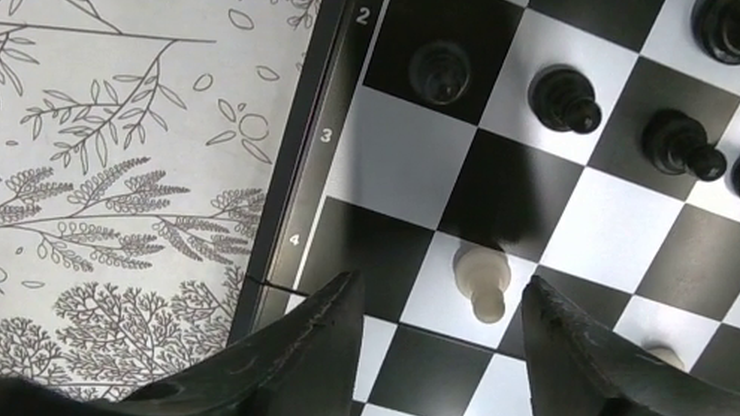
Does the white pawn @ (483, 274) come after or before the image centre in a left-to-right scan?
1) before
2) after
2
Trimming one side off the image so that the white pawn stays in, which side goes, the left or right?
1) right
2) left
2
